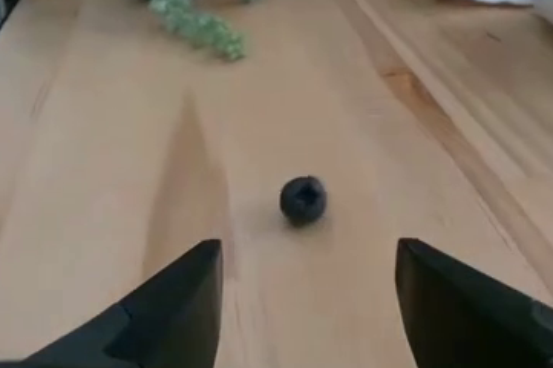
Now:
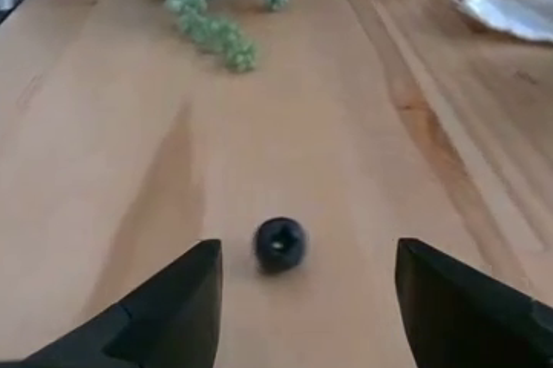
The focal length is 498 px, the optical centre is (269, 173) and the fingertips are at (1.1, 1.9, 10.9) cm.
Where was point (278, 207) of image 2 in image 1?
[296, 171]
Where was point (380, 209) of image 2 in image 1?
[384, 162]
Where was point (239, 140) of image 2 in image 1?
[245, 121]
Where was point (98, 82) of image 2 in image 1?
[100, 87]
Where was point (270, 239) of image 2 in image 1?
[294, 197]
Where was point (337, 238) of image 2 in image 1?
[352, 192]
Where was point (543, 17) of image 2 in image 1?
out of view
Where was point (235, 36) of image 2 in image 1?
[222, 28]
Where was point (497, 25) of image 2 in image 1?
out of view
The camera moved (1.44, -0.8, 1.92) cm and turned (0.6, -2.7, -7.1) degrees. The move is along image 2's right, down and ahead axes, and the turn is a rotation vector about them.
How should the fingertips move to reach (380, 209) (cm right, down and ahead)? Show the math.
Match in image 1: (384, 162)
Lens distortion: small
Corrected for the turn = (384, 162) rotated by (-0.6, 2.7, 7.1) degrees = (409, 183)
Shift in x = 409 - 380 = 29 px
Pixels from centre = 409 - 269 = 140 px
Depth = (focal length × move right - pixels from centre × move ahead) / shift = (498 × 1.44 - 140 × 1.92) / 29 = (717.12 - 268.8) / 29 = 448.32 / 29 = 15.5 cm
Right of the camera = (x - centre x) × depth / focal length = (380 - 269) × 15.5 / 498 = 3.5 cm
Down from the camera = (y - centre y) × depth / focal length = (209 - 173) × 15.5 / 498 = 1.1 cm
Offset = (right, down, depth) - fingertips = (3.5, 1.1, 15.5) - (1.1, 1.9, 10.9) = (2.4, -0.8, 4.6) cm
Would closing now pinch that exact spot? no
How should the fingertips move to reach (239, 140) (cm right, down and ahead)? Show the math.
Match in image 1: (245, 121)
Lens distortion: small
Corrected for the turn = (245, 121) rotated by (-0.6, 2.7, 7.1) degrees = (275, 125)
Shift in x = 275 - 239 = 36 px
Pixels from centre = 275 - 269 = 6 px
Depth = (focal length × move right - pixels from centre × move ahead) / shift = (498 × 1.44 - 6 × 1.92) / 36 = (717.12 - 11.52) / 36 = 705.6 / 36 = 19.6 cm
Right of the camera = (x - centre x) × depth / focal length = (239 - 269) × 19.6 / 498 = -1.2 cm
Down from the camera = (y - centre y) × depth / focal length = (140 - 173) × 19.6 / 498 = -1.3 cm
Offset = (right, down, depth) - fingertips = (-1.2, -1.3, 19.6) - (1.1, 1.9, 10.9) = (-2.3, -3.2, 8.7) cm
Would closing now pinch that exact spot? no
